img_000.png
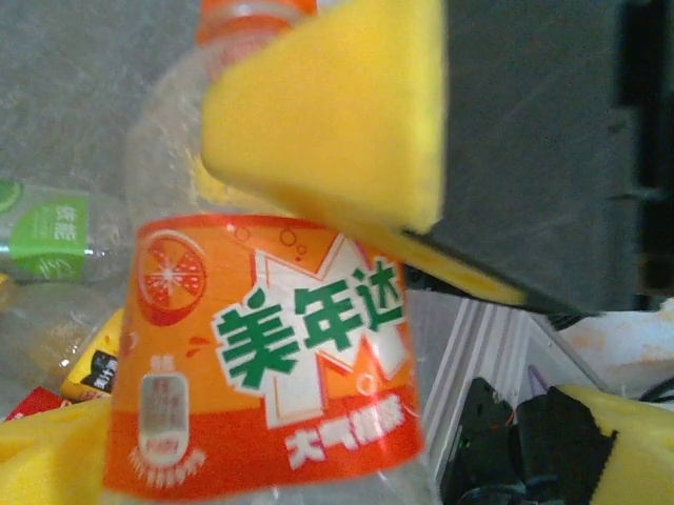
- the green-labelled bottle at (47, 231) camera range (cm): 26.4
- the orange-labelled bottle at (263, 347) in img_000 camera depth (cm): 6.2
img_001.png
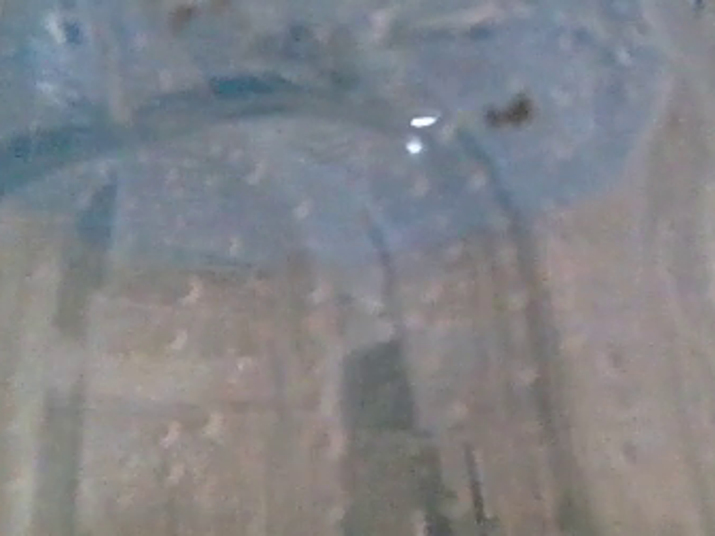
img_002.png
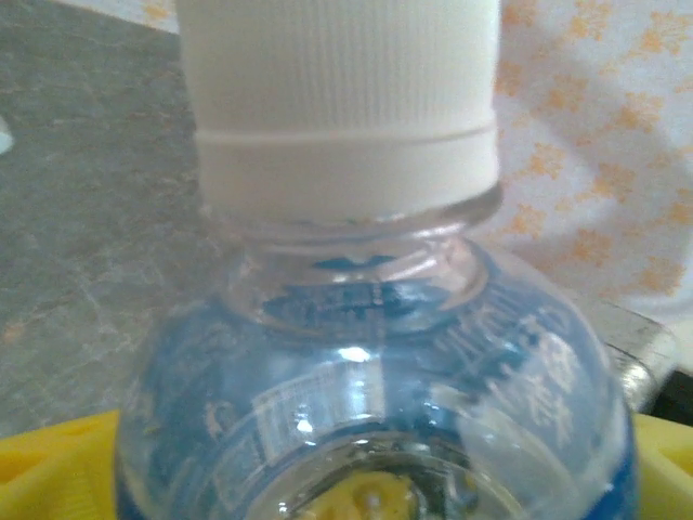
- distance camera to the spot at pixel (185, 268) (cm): 45.2
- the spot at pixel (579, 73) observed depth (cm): 58.3
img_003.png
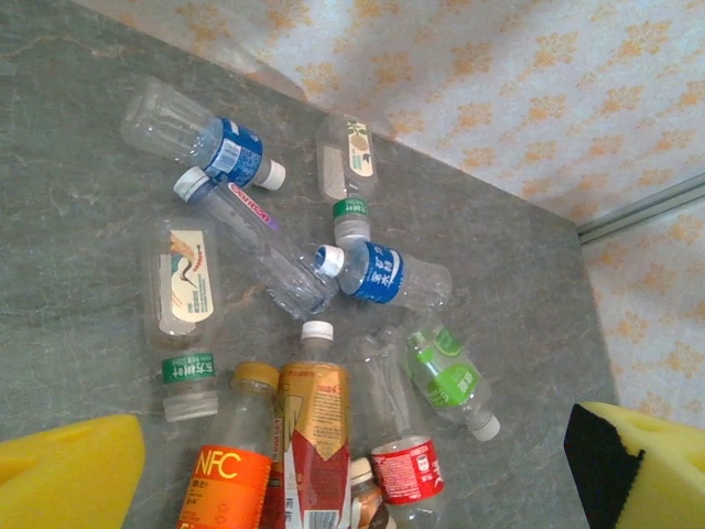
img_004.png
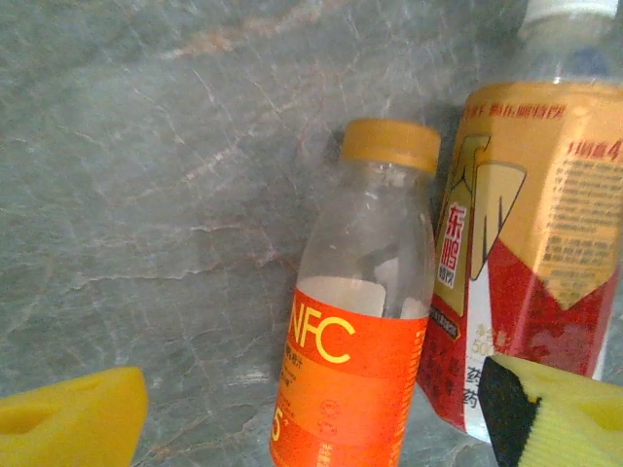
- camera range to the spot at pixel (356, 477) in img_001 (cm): 9.2
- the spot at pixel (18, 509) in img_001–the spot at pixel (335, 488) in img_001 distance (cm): 3.5
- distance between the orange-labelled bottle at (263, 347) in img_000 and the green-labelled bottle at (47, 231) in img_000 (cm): 26.8
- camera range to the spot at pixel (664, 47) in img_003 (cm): 49.9
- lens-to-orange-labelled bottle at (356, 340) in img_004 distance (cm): 14.0
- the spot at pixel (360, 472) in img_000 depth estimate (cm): 6.1
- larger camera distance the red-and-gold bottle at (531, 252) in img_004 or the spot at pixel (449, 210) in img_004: spot at pixel (449, 210) in img_004
